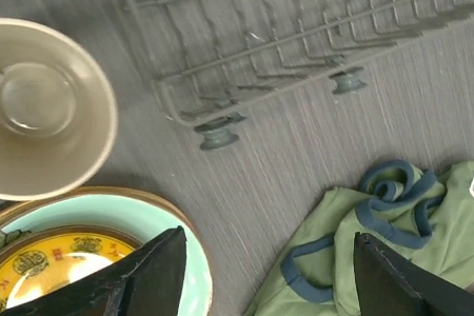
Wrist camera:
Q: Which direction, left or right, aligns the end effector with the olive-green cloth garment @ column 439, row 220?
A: right
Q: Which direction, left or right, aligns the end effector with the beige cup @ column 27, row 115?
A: left
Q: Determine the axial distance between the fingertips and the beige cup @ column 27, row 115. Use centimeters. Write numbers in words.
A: sixteen centimetres
